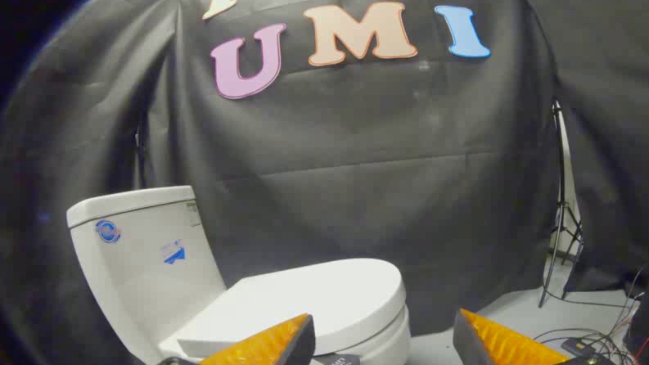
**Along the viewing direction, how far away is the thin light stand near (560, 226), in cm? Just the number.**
72.2

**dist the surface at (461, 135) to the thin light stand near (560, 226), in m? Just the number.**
0.588

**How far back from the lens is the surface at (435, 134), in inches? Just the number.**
30.3

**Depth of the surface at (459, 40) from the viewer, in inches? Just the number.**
29.1

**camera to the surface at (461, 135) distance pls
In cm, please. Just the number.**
74.5

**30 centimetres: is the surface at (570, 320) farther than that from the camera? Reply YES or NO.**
YES.

